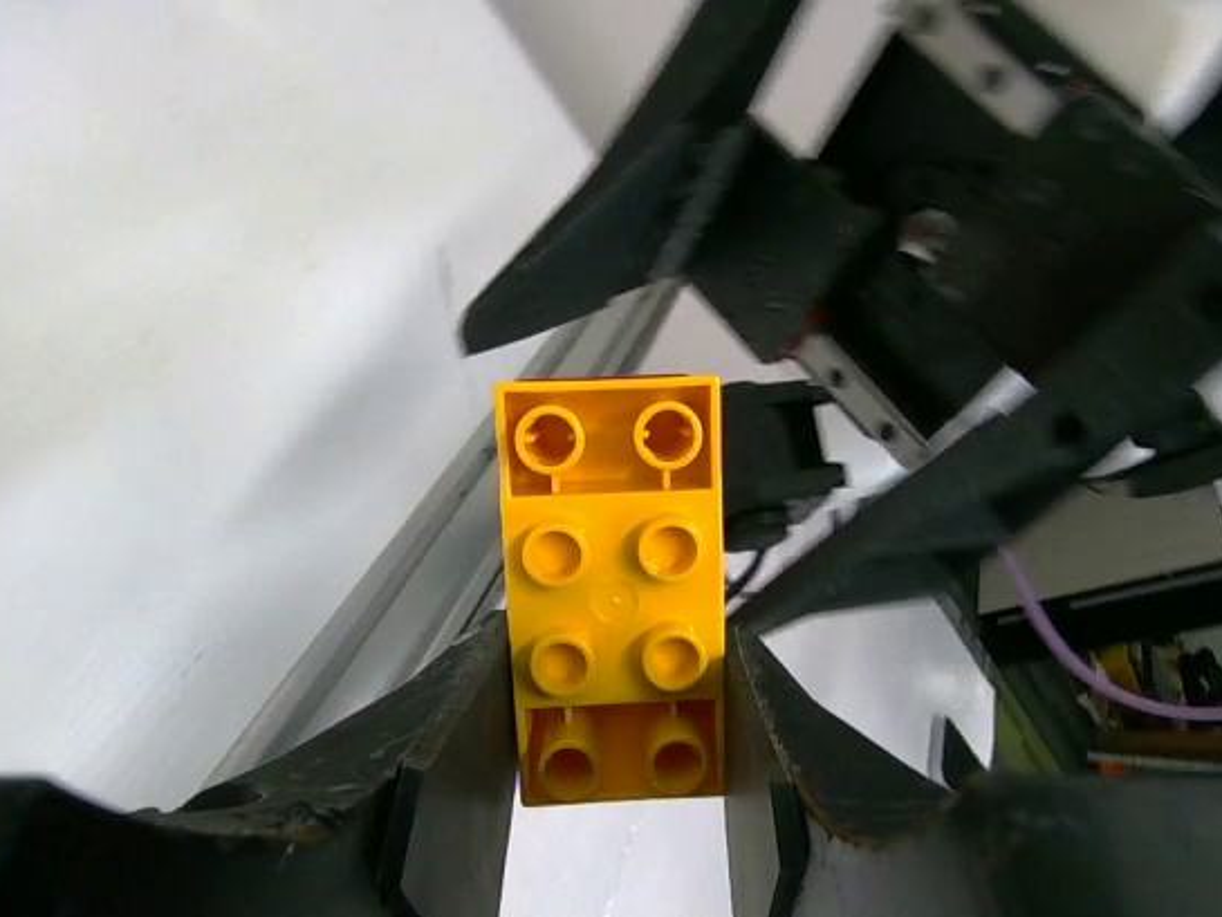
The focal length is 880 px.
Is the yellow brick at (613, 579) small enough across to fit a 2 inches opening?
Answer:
Yes.
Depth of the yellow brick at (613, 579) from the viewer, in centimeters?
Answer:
Looks like 12.9 centimeters.
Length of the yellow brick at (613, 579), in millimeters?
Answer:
About 64 millimeters, I think.
